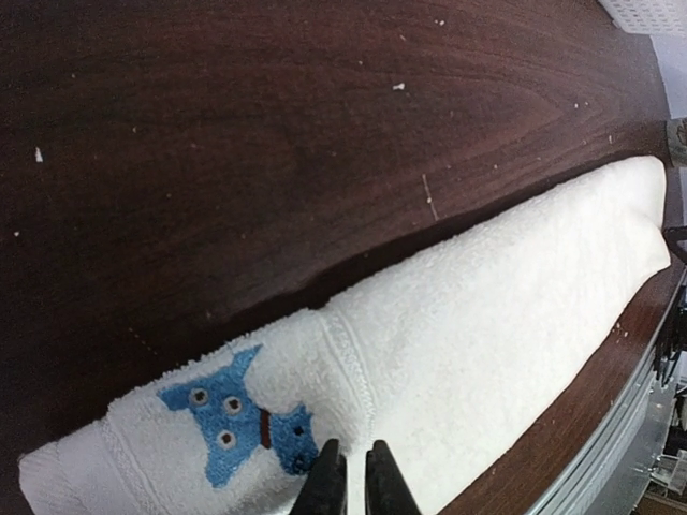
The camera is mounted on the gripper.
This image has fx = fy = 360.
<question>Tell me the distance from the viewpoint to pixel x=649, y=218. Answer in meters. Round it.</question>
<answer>About 0.26 m from the camera.</answer>
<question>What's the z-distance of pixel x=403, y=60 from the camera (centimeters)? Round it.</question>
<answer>Depth: 12 cm.</answer>
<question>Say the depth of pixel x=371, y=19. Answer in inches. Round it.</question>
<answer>It's about 5 in away.</answer>
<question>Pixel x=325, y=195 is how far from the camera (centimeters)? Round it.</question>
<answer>The depth is 11 cm.</answer>
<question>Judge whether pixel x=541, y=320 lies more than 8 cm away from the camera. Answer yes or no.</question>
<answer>yes</answer>
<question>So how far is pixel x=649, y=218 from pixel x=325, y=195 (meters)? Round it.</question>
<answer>Around 0.32 m.</answer>
